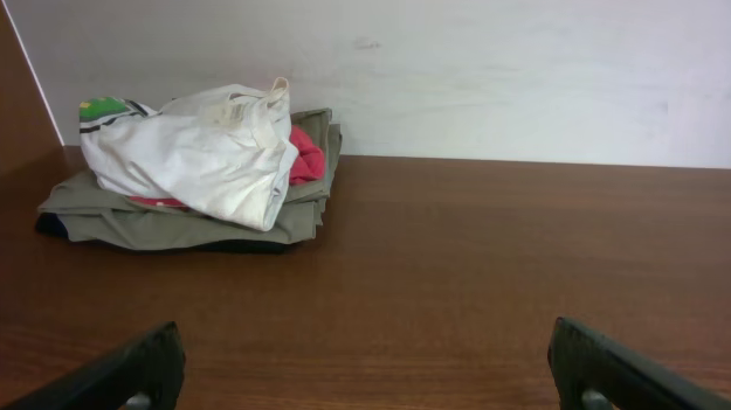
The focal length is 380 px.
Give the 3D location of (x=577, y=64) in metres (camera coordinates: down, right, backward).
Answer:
(-0.205, 0.309, -0.546)

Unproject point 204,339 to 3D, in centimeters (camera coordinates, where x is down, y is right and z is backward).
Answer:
(10.9, -13.1, -30.8)

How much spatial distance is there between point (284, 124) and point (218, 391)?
0.309m

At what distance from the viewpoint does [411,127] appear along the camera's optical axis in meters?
0.616

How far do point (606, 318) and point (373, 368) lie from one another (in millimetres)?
210

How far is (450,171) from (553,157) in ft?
0.590

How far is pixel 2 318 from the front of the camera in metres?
0.328

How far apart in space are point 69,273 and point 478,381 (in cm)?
39.6

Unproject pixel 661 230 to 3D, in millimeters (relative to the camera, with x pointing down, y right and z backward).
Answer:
(31, 355, -445)

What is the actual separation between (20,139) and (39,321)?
0.445m

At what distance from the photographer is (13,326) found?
320mm

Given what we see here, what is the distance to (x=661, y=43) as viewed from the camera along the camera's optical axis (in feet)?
1.707

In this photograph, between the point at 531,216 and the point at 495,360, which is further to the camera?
the point at 531,216

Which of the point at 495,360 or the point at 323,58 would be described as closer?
the point at 495,360

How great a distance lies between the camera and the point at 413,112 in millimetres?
604

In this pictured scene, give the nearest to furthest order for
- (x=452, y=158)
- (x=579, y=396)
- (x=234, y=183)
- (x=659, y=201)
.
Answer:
(x=579, y=396) < (x=234, y=183) < (x=659, y=201) < (x=452, y=158)

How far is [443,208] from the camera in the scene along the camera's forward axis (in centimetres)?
48.9

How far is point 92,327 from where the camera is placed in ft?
1.046

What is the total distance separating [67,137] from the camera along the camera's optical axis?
26.90 inches

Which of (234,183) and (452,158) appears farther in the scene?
(452,158)

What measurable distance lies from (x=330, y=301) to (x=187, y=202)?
0.571 ft

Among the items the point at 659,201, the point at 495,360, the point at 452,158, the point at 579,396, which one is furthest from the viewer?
the point at 452,158

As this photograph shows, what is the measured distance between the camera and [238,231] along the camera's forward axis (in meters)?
0.385
